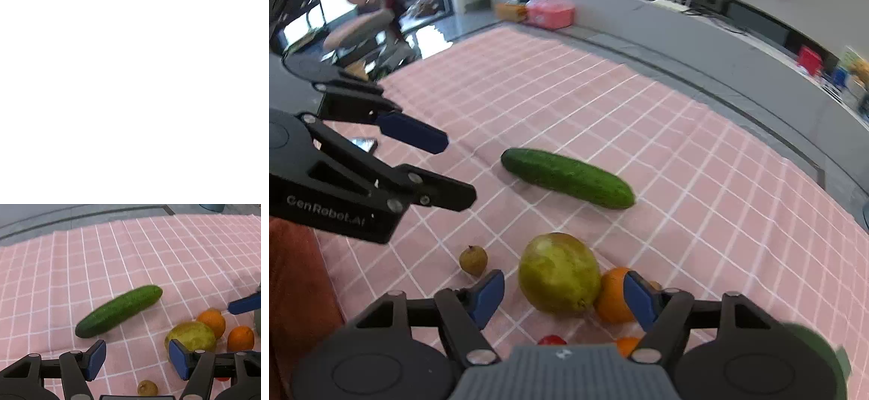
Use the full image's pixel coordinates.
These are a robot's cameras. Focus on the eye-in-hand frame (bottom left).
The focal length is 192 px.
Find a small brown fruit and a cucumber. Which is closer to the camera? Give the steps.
Small brown fruit: pixel (148, 387), depth ~ 22.3 cm
Cucumber: pixel (118, 311), depth ~ 28.2 cm
Comparison: 22.3 < 28.2
Answer: small brown fruit
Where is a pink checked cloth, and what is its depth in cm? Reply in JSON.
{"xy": [39, 286], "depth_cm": 35.2}
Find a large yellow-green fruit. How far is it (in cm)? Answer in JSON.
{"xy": [191, 336], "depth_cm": 22.3}
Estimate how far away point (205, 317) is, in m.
0.264
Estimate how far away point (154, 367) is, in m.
0.257
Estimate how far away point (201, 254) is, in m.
0.412
